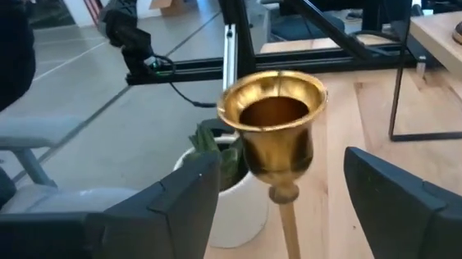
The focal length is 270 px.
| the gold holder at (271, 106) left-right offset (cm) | left by 0.7 |
